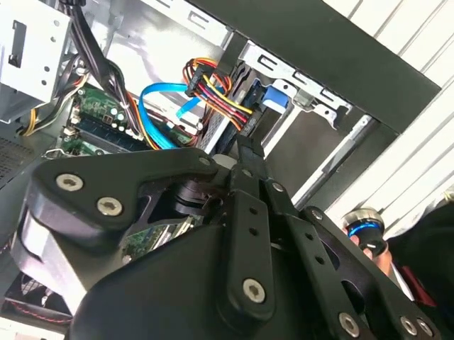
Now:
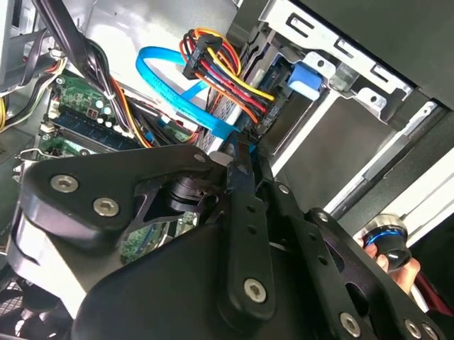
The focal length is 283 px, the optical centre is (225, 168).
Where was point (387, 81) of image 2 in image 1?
[333, 101]
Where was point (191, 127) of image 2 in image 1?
[192, 131]
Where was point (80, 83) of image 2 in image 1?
[98, 93]
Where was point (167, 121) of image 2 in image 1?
[171, 126]
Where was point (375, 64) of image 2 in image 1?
[323, 88]
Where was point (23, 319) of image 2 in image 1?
[46, 295]
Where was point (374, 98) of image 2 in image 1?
[327, 111]
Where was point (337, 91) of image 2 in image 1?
[300, 106]
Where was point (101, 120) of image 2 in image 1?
[115, 125]
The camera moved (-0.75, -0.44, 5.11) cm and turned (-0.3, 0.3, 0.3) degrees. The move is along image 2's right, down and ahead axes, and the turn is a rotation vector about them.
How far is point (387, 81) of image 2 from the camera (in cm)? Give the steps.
Match in image 1: (333, 101)
Lens distortion: small
Corrected for the turn = (333, 101) rotated by (0.3, -0.3, -0.3) degrees = (331, 99)
Parallax in x = 331 - 387 = -56 px
Pixels from centre = 331 - 225 = 106 px
Depth = (focal length × move right - pixels from centre × move ahead) / parallax = (283 × (-0.75) - 106 × 5.11) / (-56) = (-212.25 - 541.66) / (-56) = -753.91 / (-56) = 13.5 cm
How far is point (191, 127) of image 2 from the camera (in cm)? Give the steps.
Match in image 1: (192, 131)
Lens distortion: small
Corrected for the turn = (192, 131) rotated by (0.3, -0.3, -0.3) degrees = (190, 130)
Parallax in y = 130 - 127 = 3 px, too small to triangulate
Depth ≈ 29.3 cm
